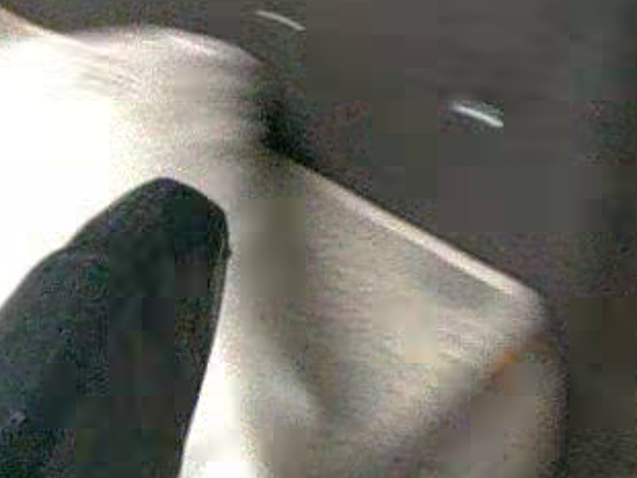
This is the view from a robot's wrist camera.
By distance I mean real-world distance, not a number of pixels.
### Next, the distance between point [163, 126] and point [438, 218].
270 millimetres

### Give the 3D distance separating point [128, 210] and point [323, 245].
707 millimetres

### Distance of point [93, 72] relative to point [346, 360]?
330 millimetres

